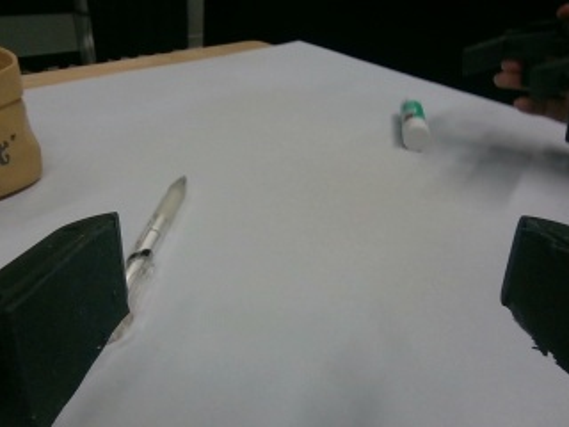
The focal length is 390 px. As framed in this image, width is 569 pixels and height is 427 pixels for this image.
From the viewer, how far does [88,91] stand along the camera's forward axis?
15.43 inches

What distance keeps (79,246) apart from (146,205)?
191 millimetres

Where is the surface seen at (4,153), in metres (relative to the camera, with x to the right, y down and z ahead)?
(-0.166, -0.035, 0.224)

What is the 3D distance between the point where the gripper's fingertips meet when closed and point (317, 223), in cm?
15.4

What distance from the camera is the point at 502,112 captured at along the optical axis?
0.53 meters

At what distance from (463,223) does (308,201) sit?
0.12 metres

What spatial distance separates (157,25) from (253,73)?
2.27 m

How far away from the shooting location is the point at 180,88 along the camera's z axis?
437 millimetres

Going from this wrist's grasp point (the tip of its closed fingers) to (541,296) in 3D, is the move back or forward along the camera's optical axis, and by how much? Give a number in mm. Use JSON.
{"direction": "back", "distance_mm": 37}

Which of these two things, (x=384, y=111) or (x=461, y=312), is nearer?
(x=461, y=312)

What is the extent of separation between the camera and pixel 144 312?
18.6 centimetres

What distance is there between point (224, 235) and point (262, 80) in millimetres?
316

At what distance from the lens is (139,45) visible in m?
2.37

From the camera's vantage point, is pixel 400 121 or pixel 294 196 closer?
pixel 294 196

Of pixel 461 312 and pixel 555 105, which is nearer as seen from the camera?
pixel 461 312

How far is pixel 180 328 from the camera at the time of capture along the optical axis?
18.2 cm

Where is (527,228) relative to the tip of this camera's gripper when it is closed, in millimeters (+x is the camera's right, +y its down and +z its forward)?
(43, -5, -34)

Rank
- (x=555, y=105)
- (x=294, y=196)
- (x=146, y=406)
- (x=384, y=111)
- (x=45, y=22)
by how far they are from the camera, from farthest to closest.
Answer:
(x=45, y=22) → (x=384, y=111) → (x=555, y=105) → (x=294, y=196) → (x=146, y=406)

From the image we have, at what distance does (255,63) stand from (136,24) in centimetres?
213.7

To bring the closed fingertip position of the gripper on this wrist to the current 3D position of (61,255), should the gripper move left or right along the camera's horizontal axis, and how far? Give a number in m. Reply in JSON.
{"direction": "left", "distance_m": 0.047}

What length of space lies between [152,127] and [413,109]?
268mm

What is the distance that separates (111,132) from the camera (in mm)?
328

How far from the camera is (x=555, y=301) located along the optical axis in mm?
74

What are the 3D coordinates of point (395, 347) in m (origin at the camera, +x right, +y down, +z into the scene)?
(0.055, 0.067, 0.192)

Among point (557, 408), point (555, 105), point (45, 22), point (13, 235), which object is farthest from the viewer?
point (45, 22)

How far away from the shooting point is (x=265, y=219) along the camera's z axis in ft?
0.85

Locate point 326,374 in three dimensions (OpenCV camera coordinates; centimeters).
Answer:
(1.9, 7.3, 17.4)
